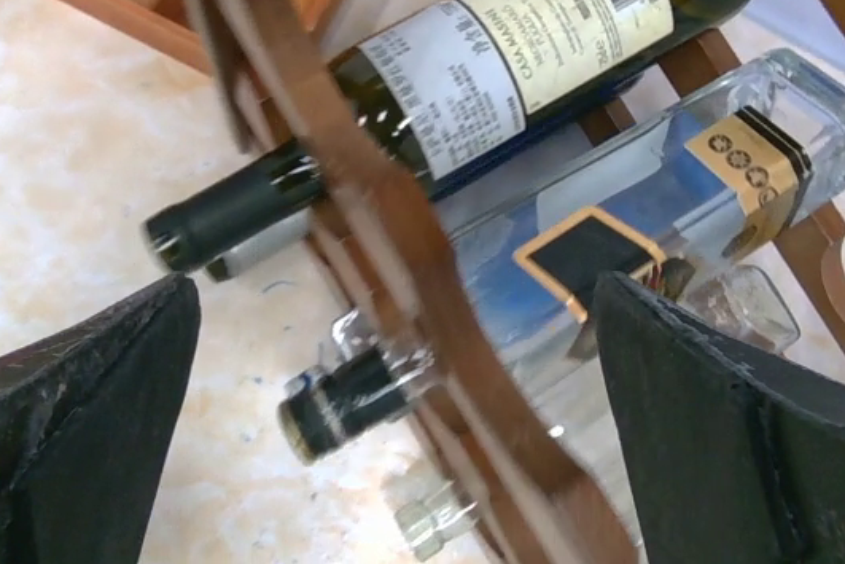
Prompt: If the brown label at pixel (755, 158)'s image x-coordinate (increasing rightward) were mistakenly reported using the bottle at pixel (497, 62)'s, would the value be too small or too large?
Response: too small

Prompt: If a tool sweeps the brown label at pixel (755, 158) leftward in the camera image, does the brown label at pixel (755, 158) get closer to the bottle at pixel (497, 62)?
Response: yes

